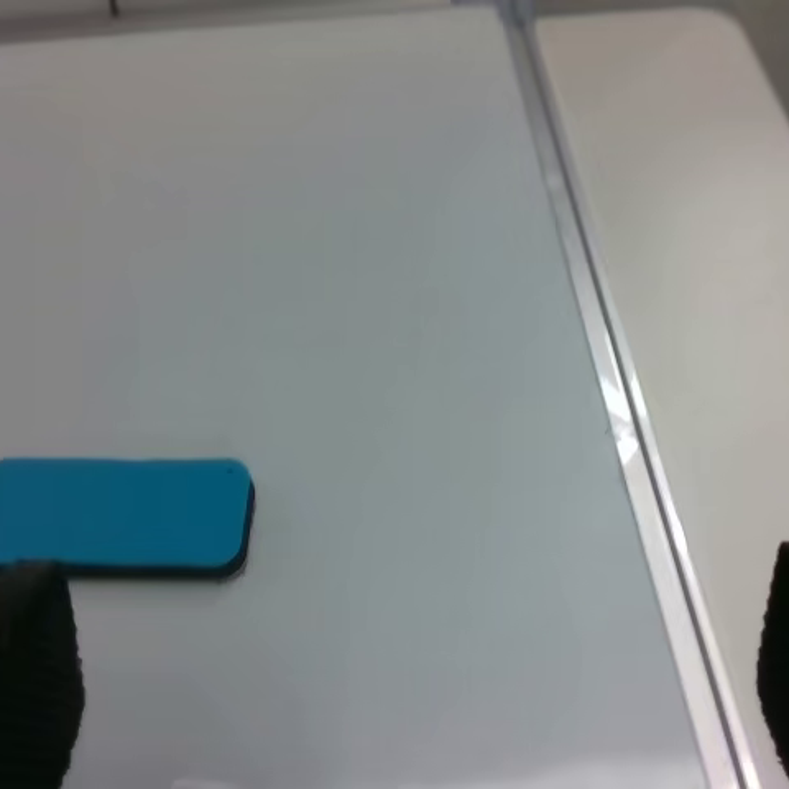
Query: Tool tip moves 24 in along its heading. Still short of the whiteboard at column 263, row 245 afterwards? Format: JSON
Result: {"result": false}
